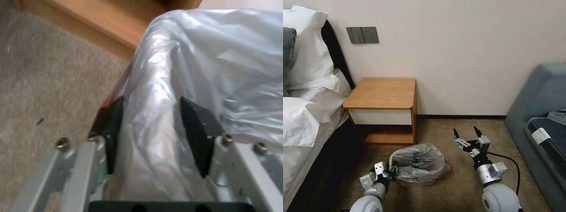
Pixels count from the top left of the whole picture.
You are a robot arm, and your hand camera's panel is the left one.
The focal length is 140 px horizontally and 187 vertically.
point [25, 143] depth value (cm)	28.8
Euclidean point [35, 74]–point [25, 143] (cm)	12.4
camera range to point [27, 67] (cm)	33.2
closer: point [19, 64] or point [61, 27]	point [19, 64]
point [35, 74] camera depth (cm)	33.6
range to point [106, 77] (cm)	39.8
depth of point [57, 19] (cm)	37.2
